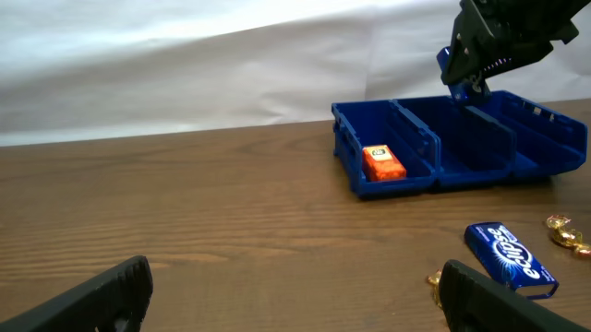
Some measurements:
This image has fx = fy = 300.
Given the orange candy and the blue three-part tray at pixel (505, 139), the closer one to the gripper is the orange candy.
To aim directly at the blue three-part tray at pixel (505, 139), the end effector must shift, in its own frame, down.
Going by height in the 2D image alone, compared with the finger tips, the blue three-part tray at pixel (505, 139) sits higher.
